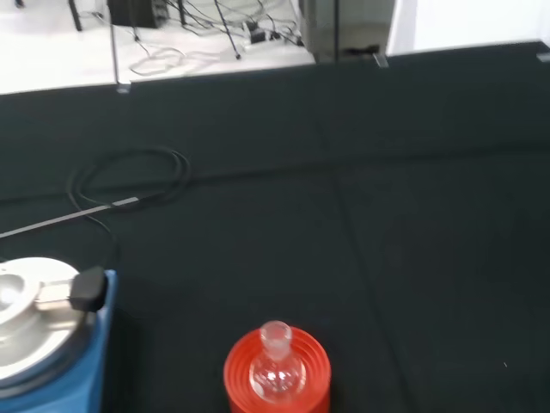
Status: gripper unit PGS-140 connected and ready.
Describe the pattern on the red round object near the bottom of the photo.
It has concentric ring-shaped ridges.
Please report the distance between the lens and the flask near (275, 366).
18.2 in
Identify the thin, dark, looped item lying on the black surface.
It is a coiled black cable.
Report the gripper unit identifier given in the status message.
PGS-140
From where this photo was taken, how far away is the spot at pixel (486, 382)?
19.9 in
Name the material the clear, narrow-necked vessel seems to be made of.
Clear glass
